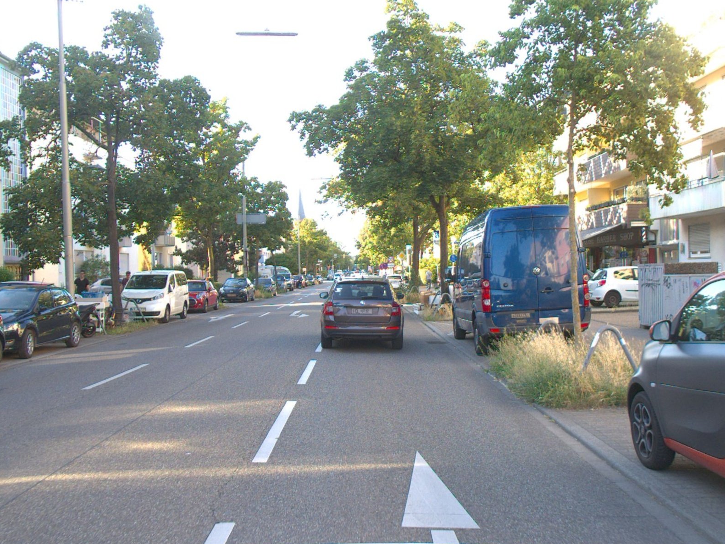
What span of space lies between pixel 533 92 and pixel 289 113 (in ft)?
57.1

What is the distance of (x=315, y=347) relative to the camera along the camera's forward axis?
1573 centimetres

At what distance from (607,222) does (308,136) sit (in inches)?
751

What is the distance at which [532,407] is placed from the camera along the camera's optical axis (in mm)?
8820

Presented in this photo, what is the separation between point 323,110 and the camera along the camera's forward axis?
85.7ft

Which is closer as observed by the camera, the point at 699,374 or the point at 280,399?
the point at 699,374

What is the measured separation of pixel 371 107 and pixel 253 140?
14.5 metres

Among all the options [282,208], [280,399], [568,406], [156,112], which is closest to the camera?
[568,406]

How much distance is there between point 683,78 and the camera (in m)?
9.12

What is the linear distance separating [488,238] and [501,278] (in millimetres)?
712

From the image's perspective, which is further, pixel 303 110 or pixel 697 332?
pixel 303 110

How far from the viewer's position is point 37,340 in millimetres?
16029

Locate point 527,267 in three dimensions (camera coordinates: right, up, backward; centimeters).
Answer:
(293, 7, -1316)

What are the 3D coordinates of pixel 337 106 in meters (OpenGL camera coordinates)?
(-0.86, 5.53, -25.92)

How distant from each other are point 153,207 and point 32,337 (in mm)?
13352

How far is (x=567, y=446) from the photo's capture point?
6886 millimetres

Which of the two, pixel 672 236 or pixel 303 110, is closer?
pixel 303 110

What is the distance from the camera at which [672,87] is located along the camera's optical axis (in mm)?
9046

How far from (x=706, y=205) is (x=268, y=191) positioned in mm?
33313

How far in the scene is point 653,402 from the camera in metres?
5.87

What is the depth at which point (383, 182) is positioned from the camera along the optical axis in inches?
970

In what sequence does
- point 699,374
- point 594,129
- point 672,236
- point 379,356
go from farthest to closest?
point 672,236 > point 379,356 > point 594,129 > point 699,374

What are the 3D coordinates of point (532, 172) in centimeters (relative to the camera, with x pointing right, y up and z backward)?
(1116, 621, -4852)
